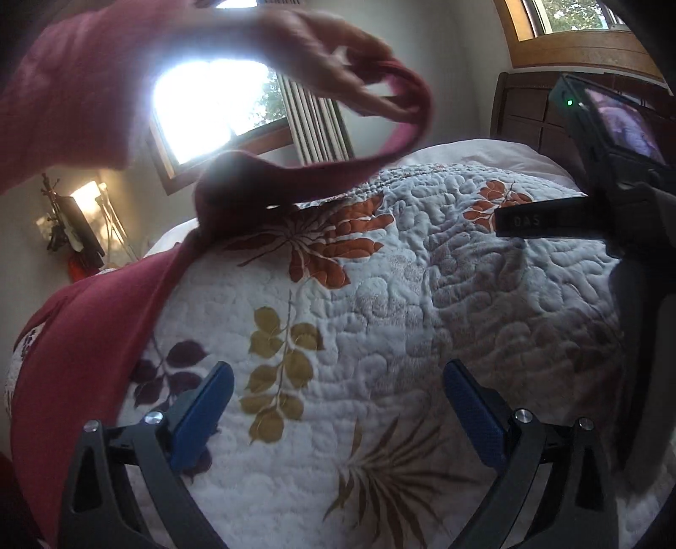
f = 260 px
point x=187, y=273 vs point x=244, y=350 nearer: point x=244, y=350
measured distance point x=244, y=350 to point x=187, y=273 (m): 0.09
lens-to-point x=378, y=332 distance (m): 0.18
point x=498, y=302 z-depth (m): 0.15
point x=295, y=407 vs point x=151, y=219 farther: point x=151, y=219
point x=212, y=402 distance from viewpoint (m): 0.09
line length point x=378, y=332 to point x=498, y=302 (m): 0.09
